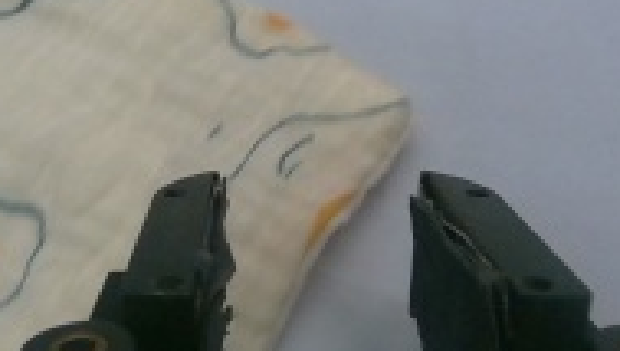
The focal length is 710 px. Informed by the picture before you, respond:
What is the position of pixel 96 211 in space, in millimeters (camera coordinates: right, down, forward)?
(-43, 7, 141)

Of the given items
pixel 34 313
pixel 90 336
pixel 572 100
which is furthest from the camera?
pixel 572 100

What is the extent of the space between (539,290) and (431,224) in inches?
0.85

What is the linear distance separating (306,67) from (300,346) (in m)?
0.06

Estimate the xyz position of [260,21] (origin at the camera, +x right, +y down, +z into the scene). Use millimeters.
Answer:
(-12, -36, 168)

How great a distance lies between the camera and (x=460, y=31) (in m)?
0.16

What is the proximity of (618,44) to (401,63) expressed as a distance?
0.153ft

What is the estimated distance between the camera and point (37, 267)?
0.13 meters

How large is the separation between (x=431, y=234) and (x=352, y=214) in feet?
0.15

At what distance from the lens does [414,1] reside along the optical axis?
169mm

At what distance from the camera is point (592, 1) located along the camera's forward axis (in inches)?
6.57

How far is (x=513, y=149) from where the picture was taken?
14.6 centimetres

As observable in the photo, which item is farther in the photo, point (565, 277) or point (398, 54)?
point (398, 54)

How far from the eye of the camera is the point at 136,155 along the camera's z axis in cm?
14.8

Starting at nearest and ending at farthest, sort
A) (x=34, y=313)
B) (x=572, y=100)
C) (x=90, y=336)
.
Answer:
1. (x=90, y=336)
2. (x=34, y=313)
3. (x=572, y=100)

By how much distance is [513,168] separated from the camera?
0.14m

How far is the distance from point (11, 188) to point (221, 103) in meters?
0.05

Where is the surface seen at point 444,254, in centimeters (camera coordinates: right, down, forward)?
(1.6, 1.0, 8.8)

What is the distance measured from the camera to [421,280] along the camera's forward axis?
96 mm

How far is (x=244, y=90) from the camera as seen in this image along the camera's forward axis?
15.7cm

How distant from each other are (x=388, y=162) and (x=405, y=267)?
0.02 metres

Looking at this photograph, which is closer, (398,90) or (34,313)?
(34,313)

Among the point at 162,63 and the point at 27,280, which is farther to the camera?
the point at 162,63
